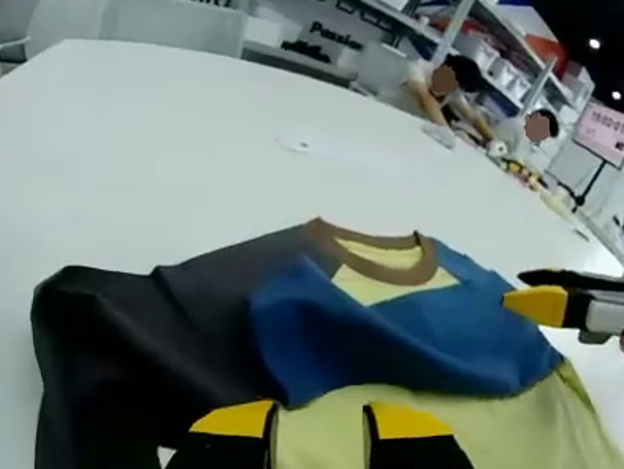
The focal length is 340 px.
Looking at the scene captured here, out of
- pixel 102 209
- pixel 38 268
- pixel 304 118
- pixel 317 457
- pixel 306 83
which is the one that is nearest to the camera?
pixel 317 457

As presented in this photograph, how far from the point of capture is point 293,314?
15.9cm

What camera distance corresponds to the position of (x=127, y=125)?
0.313 m

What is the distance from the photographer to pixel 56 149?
23.6 centimetres

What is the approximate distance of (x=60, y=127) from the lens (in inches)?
10.42

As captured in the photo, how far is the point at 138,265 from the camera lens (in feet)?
0.598

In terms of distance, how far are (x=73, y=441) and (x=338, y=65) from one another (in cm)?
241.4

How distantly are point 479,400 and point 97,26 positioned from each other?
1.094 metres

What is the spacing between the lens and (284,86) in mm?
714

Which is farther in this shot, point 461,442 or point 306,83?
point 306,83

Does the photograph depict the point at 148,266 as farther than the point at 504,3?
No

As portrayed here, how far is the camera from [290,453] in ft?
0.389

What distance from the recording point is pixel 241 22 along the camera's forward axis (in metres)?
0.885

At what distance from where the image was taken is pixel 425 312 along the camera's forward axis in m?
0.234

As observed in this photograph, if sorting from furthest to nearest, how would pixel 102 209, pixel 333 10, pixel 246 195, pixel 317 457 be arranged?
pixel 333 10 → pixel 246 195 → pixel 102 209 → pixel 317 457

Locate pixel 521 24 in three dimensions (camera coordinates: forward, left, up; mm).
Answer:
(2864, -2481, 2591)

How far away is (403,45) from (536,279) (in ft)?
10.002

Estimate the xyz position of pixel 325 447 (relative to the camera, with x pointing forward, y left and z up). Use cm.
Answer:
(13.2, -0.6, -9.7)

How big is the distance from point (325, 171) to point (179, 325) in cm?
27.9

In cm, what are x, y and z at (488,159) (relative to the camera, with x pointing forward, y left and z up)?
(120.0, -70.8, 31.4)

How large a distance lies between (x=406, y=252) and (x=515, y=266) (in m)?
0.227

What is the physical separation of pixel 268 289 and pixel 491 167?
1.159 meters

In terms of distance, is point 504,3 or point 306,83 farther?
point 504,3
